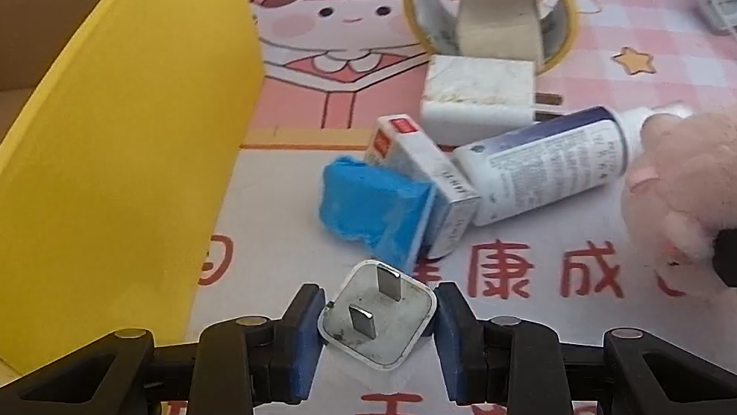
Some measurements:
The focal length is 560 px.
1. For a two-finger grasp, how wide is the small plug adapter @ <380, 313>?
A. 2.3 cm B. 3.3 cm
A.
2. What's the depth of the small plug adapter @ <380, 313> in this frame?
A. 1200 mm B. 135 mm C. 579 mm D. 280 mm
B.
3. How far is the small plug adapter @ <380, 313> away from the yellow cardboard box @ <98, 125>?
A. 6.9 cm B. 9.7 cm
B.
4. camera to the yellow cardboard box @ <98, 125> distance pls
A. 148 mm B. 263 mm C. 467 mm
A.
